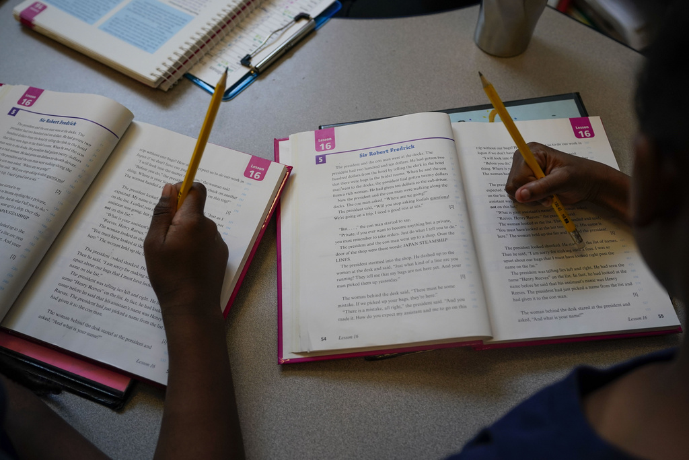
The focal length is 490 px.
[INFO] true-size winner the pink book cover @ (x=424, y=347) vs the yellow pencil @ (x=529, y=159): pink book cover
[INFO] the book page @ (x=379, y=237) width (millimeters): 227
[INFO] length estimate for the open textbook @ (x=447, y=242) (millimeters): 376
